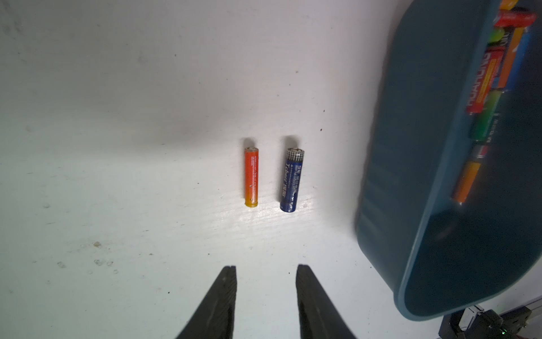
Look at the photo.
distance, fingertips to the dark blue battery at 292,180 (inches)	2.6
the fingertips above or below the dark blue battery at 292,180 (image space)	below
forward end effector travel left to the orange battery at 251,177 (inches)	2.3
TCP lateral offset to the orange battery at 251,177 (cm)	1.3 to the left
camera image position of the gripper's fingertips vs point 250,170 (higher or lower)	lower
